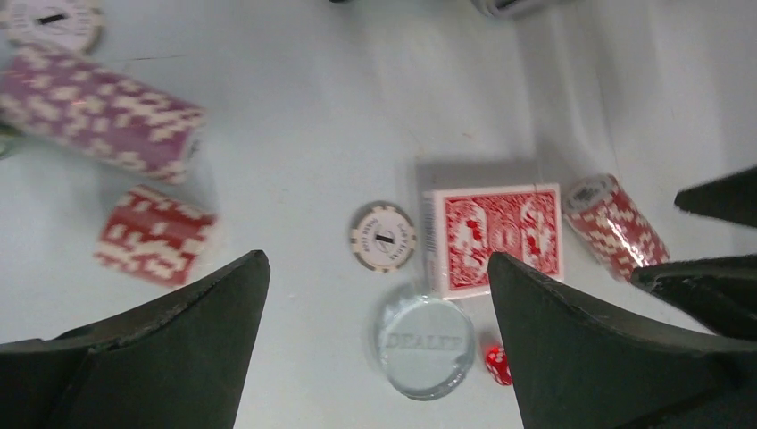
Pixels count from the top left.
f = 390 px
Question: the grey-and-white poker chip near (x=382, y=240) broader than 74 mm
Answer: no

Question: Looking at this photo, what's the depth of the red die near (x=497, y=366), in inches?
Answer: about 9.6 in

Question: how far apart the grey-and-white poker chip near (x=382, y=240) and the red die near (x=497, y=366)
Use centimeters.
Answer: about 11.1 cm

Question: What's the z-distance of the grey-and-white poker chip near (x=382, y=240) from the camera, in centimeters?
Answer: about 23.0 cm

